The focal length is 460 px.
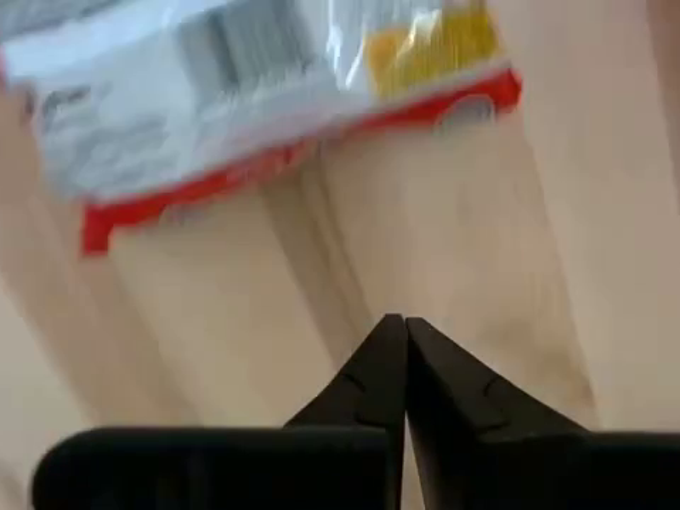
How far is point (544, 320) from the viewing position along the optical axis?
0.158 meters

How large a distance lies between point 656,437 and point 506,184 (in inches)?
4.78

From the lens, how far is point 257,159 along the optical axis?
0.365ft

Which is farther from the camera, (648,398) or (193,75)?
(648,398)

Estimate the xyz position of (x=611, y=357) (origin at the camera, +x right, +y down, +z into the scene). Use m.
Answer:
(0.099, 0.037, 0.162)

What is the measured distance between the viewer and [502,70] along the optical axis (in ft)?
0.365

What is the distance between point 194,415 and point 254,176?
0.097 m

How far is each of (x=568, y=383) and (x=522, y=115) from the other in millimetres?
98

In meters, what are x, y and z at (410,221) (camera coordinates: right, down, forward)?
(0.023, -0.011, 0.149)

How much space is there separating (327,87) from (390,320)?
0.054 meters

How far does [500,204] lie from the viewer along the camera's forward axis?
0.148 meters

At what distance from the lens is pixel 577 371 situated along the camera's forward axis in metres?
0.163

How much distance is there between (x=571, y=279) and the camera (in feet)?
0.507

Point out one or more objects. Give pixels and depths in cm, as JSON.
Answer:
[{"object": "packet", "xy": [250, 85], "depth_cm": 10.6}]

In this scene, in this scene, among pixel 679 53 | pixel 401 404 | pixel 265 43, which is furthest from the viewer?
pixel 679 53

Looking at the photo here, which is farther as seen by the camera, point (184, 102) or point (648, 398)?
point (648, 398)

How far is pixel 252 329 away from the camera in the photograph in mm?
158

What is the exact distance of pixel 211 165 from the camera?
0.112 metres
